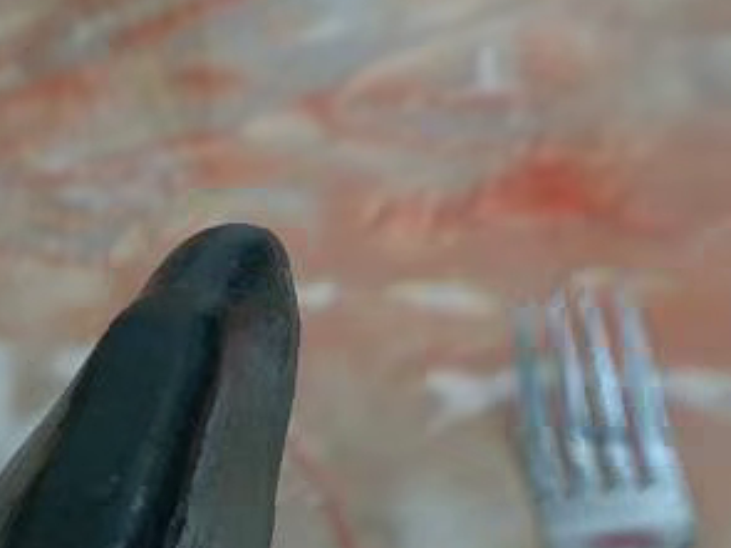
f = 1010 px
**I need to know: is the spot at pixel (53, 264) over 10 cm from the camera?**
yes

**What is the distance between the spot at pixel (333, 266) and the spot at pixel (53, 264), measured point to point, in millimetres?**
about 72 mm

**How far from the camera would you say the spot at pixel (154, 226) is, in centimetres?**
about 25.8 cm

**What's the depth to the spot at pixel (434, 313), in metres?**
about 0.214 m

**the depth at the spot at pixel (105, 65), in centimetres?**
about 34.7 cm

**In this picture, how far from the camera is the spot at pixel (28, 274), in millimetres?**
about 250 mm

